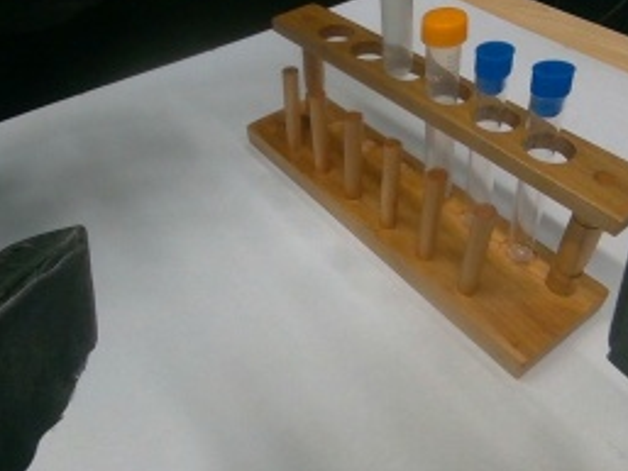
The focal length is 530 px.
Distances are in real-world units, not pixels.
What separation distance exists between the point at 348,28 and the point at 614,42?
0.33 meters

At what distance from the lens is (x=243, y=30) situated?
120.7 cm

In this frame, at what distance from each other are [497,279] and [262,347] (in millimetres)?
125

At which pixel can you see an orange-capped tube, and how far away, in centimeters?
(443, 32), 24.0 centimeters

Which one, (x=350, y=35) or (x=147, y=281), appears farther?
(x=350, y=35)

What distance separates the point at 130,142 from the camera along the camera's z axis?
1.302 feet

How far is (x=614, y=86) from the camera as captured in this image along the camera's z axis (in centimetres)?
42.0

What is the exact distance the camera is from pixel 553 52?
45.9 cm

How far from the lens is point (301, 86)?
43.9cm

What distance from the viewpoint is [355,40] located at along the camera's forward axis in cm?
31.2

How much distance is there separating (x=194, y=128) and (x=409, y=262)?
0.21 meters

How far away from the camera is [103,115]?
425mm

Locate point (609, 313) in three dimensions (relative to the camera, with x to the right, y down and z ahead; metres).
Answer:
(0.151, 0.040, 0.278)

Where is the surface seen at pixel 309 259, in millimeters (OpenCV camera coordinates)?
(-3, 14, 311)

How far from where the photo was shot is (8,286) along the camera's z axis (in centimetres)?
6.6

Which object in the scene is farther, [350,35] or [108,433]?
[350,35]

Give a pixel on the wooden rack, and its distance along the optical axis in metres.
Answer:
(463,133), 0.252 metres

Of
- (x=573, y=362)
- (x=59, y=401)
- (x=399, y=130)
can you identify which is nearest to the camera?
(x=59, y=401)

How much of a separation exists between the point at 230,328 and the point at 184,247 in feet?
0.22
